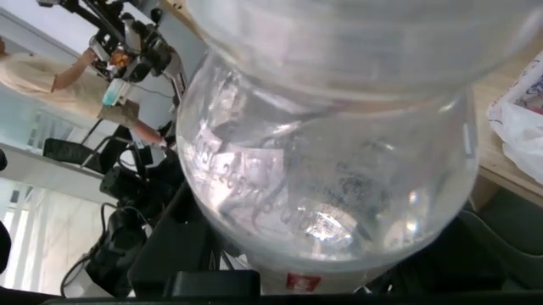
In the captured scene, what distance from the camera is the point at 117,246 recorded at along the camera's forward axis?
599 millimetres

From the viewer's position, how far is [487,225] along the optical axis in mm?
943

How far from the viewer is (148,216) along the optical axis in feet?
1.99

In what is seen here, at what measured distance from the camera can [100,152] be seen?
2.50m

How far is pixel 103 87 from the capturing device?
2.13 meters

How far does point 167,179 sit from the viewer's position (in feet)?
2.04

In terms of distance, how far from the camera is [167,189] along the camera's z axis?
0.61 metres

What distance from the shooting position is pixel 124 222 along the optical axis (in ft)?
1.97

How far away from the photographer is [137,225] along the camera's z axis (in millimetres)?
615
